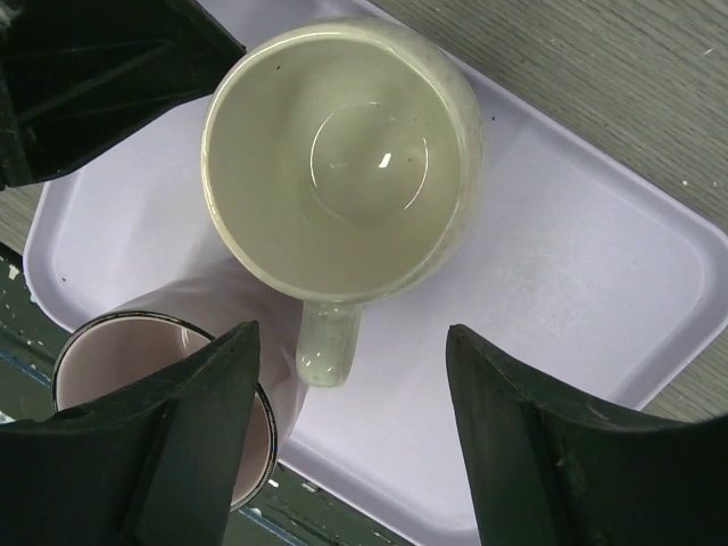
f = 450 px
Horizontally, the gripper falls on this side of the mauve cup near (87, 372) in the photo: right
The side of the image the mauve cup near (87, 372) must move toward to reach the cream-white cup near (342, 139) is the right.
The way the cream-white cup near (342, 139) must go, vertically in the frame, to land at the mauve cup near (87, 372) is down.
